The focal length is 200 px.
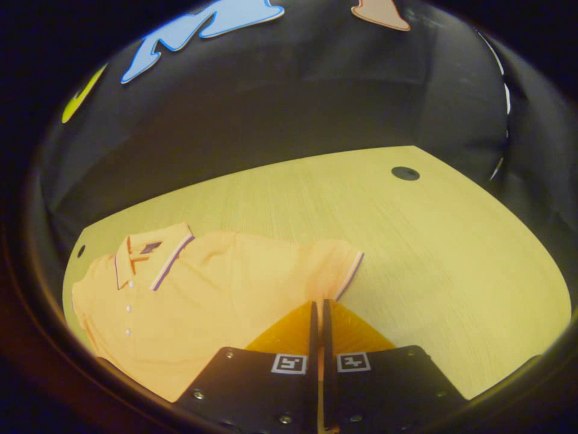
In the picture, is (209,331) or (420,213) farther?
(420,213)

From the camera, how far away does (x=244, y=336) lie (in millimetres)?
133

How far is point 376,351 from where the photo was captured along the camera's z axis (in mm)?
64

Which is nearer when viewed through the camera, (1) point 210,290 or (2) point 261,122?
(1) point 210,290

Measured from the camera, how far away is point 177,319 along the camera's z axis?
0.489 ft

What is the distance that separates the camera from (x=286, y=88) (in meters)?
0.267

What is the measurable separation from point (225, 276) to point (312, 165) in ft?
0.856

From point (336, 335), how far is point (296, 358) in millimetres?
33

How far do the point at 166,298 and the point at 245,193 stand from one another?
0.212 metres

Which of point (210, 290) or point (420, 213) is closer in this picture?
point (210, 290)

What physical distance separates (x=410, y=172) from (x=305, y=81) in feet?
0.865

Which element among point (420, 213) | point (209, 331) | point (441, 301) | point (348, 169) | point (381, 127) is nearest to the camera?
point (441, 301)

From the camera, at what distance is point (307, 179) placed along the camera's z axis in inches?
11.93

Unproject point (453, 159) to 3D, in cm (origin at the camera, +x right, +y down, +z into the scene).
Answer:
(40.4, -17.4, 33.0)

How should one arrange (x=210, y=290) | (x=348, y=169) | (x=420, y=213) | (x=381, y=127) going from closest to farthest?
(x=210, y=290), (x=420, y=213), (x=348, y=169), (x=381, y=127)

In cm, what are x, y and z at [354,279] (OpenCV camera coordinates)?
(5.8, 6.5, 15.8)

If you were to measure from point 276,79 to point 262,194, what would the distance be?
0.232m

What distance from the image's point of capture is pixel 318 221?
225 mm

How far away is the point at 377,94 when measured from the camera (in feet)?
0.916

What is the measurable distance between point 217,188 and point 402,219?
1.020ft

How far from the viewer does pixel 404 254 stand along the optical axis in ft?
0.540

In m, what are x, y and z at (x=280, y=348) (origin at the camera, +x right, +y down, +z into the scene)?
(-0.007, 0.075, 0.076)

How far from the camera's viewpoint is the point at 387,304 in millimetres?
131
